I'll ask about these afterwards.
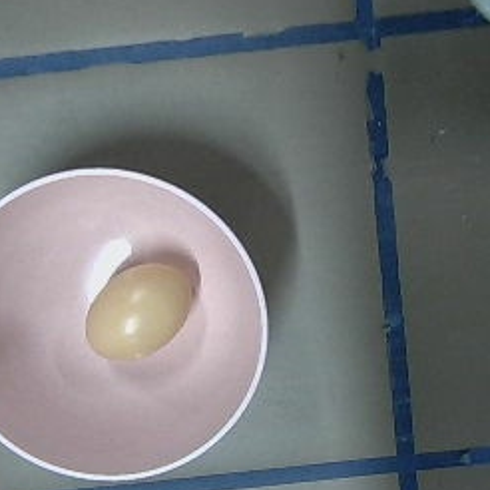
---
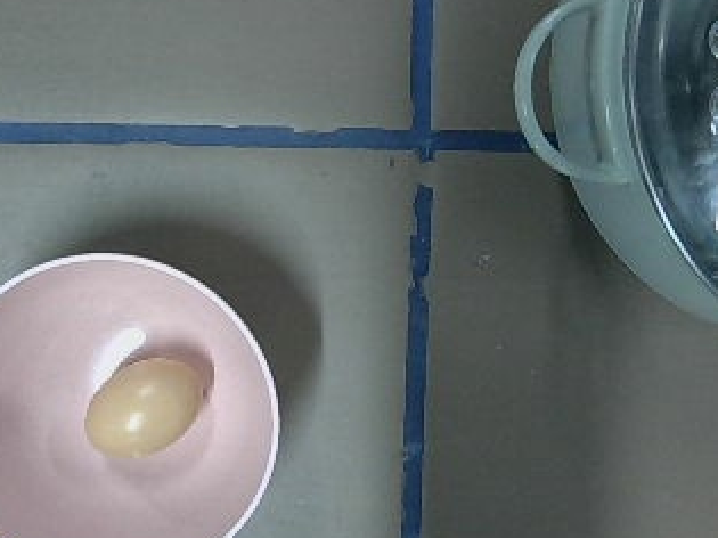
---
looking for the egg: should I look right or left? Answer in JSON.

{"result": "left"}

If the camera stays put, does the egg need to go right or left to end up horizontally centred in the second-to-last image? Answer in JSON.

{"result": "right"}

